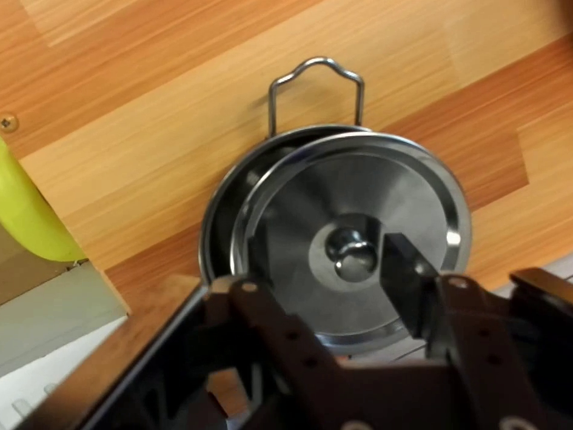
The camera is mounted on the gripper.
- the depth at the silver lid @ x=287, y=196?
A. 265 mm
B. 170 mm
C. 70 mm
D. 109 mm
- B. 170 mm
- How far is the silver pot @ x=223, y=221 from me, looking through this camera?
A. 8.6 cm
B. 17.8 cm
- B. 17.8 cm
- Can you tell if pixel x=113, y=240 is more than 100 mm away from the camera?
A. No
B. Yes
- B. Yes
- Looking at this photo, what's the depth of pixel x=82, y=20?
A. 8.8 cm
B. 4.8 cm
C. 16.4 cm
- C. 16.4 cm
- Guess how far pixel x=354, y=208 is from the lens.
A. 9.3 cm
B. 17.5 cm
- B. 17.5 cm
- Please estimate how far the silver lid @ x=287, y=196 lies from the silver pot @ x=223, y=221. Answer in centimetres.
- 2.8 cm
